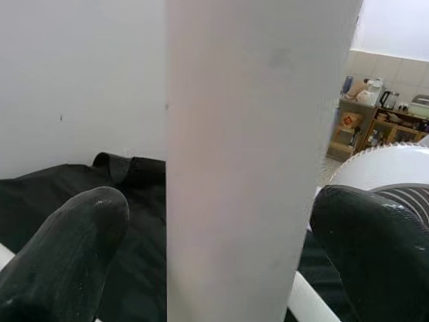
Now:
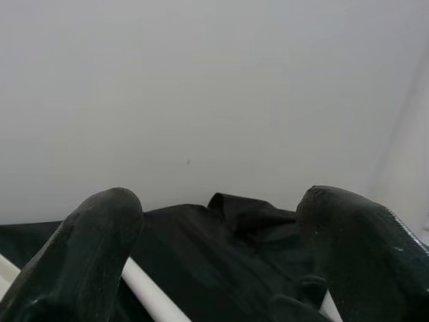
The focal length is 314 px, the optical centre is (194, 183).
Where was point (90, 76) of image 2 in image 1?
out of view
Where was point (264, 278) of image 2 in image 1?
[152, 233]
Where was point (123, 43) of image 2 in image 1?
out of view
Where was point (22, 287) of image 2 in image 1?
on the gripper
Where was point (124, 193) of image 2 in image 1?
on the gripper
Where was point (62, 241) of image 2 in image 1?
on the gripper
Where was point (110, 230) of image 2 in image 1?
on the gripper
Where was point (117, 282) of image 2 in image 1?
on the gripper
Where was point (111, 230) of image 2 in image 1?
on the gripper
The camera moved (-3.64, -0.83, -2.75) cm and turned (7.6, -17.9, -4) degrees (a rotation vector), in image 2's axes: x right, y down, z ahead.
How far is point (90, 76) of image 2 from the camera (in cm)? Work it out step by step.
In image 1: out of view, so can't triangulate
Estimated depth ≈ 53.0 cm
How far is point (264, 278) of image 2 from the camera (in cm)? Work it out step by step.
In image 1: (152, 233)
Lens distortion: small
Corrected for the turn = (152, 233) rotated by (-7.6, 17.9, 4) degrees = (246, 278)
Shift in x = 246 - 264 = -18 px
Pixels from centre = 246 - 194 = 52 px
Depth = (focal length × move right - pixels from centre × move ahead) / shift = (314 × (-3.64) - 52 × (-2.75)) / (-18) = (-1142.96 - (-143)) / (-18) = -999.96 / (-18) = 55.6 cm
